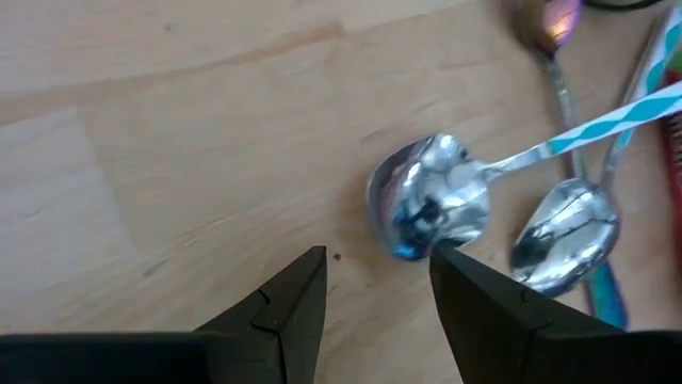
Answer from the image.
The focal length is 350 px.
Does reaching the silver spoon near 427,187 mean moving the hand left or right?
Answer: Confirmed: right.
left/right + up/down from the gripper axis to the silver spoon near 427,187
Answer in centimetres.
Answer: Move the gripper 1.6 centimetres to the right and 2.1 centimetres up.
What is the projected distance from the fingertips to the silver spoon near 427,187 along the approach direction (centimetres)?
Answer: 0.6 centimetres along the approach axis.
